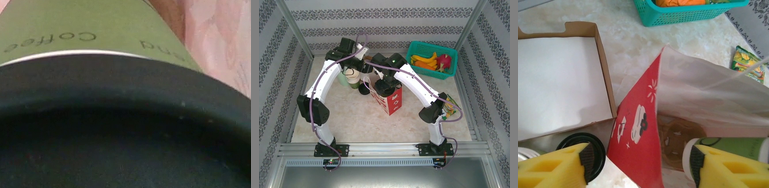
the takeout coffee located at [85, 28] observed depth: 3 inches
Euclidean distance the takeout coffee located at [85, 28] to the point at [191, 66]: 1 inch
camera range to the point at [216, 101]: 2 inches
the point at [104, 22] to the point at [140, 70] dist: 1 inch
